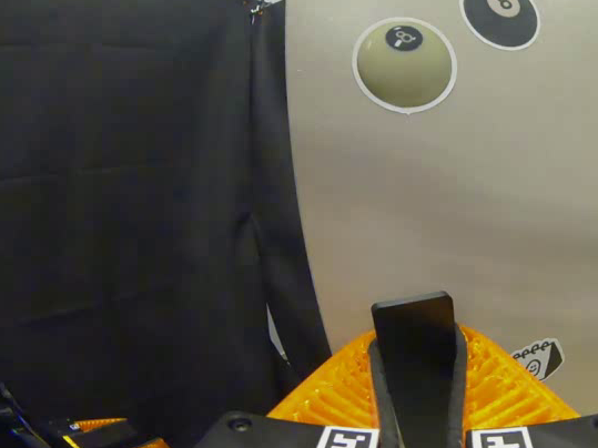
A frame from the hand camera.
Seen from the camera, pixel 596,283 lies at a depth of 0.139 metres.
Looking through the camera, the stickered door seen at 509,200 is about 0.134 metres away.
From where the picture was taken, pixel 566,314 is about 0.143 metres away.
